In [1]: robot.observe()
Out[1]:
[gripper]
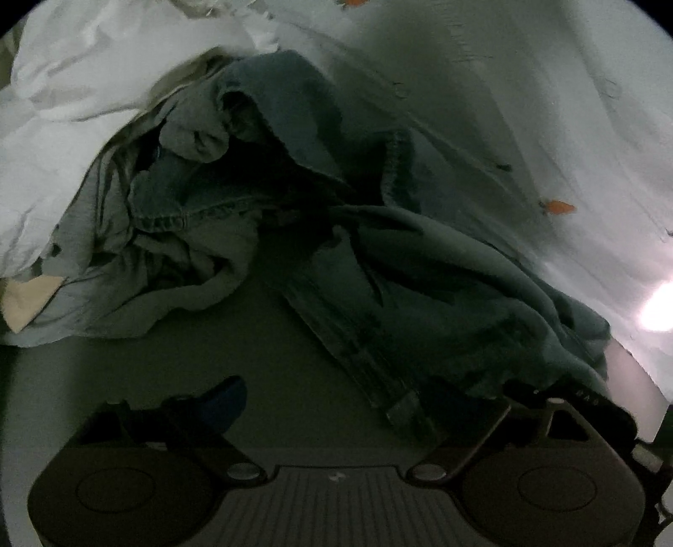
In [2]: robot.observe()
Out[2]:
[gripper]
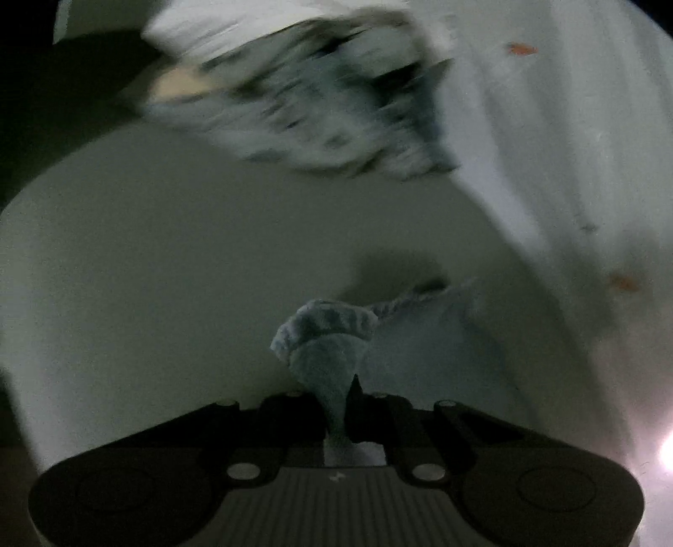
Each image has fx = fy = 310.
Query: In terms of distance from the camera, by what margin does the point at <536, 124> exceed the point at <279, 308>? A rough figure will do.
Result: 16 cm.
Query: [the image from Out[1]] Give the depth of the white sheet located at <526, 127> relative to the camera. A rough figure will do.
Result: 35 cm.
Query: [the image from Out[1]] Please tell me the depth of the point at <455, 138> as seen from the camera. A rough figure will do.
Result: 42 cm.
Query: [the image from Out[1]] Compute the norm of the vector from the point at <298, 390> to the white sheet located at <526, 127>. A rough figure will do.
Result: 48 cm.
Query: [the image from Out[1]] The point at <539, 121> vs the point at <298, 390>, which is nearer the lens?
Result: The point at <298, 390>.
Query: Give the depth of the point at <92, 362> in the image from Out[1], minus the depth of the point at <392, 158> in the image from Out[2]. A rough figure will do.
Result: -19 cm.
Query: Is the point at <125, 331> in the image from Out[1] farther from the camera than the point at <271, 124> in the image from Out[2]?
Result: No.
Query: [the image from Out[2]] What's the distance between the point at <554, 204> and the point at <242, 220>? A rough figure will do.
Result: 51 cm.
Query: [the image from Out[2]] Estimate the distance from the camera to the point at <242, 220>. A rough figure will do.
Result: 28 cm.
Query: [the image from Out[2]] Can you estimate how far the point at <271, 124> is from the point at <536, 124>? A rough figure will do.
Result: 45 cm.
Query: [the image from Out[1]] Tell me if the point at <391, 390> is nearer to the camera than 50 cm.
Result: Yes.
